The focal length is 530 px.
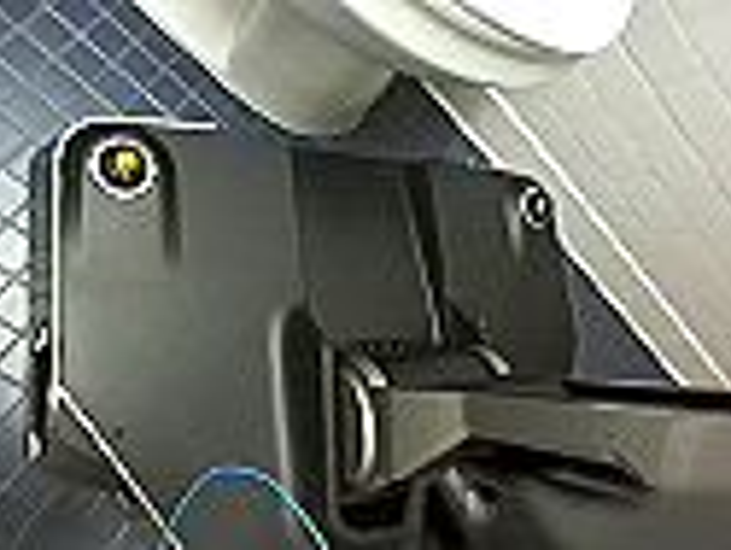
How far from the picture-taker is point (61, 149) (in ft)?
1.465

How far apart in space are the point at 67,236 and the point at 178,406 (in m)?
0.173

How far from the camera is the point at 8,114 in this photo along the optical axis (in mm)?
673

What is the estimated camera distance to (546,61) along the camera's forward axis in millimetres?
570

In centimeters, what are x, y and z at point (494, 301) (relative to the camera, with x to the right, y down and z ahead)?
(16.3, 3.4, 67.3)

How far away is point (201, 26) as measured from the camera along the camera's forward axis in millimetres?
815

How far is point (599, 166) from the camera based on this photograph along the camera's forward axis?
3.413ft

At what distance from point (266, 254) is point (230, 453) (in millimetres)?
192

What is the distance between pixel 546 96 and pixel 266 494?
0.840m

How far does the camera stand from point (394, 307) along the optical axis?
0.627 metres

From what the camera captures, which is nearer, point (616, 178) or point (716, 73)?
point (716, 73)

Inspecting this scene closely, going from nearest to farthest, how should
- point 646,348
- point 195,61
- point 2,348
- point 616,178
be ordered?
point 2,348 < point 195,61 < point 616,178 < point 646,348

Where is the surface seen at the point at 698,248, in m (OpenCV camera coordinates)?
(0.665, -0.052, 1.075)

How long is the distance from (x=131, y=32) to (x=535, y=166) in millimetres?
791

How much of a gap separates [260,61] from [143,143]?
0.356m

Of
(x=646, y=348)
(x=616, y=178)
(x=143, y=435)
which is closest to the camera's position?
(x=143, y=435)

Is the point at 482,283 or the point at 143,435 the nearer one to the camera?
the point at 143,435

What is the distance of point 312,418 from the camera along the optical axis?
48.6 cm

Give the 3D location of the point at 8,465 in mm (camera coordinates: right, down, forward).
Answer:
(-447, 238, 630)

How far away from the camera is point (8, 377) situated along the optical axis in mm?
642

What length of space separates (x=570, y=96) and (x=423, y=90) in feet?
0.879

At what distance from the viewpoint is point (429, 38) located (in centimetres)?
51.7

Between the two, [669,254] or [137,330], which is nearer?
[137,330]
